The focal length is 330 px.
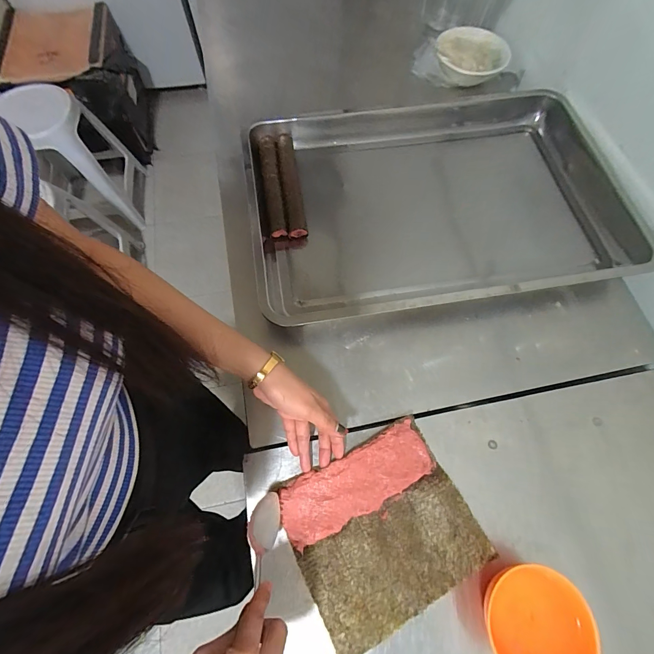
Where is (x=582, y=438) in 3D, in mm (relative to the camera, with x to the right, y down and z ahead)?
(332, 144, 431)

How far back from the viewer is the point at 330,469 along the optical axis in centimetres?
39.9

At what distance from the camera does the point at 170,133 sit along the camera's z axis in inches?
65.88

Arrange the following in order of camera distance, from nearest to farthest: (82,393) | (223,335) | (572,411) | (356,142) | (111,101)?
(82,393), (223,335), (572,411), (356,142), (111,101)

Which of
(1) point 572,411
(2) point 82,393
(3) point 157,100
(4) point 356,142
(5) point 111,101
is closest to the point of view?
(2) point 82,393

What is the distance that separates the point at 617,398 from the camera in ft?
1.460

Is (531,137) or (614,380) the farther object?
(531,137)

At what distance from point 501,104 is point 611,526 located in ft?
2.180

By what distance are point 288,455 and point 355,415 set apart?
0.329ft

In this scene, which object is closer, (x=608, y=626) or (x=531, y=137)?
(x=608, y=626)

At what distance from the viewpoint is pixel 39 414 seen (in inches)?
5.90

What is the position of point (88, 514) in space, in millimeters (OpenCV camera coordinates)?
(-162, 127, 222)

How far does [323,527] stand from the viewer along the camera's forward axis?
1.232 feet

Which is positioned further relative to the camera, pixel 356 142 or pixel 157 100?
pixel 157 100

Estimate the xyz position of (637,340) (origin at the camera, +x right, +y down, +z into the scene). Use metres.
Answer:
(0.449, 0.019, 0.481)

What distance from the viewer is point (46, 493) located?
0.151 meters

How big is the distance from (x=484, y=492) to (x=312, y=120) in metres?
0.641

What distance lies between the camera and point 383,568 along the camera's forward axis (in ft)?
1.224

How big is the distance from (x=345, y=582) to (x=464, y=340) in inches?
13.59

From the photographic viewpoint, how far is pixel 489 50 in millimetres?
611

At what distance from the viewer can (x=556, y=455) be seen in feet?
1.389

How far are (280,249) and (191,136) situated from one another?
152.5 centimetres

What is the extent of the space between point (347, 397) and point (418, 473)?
12.6 cm
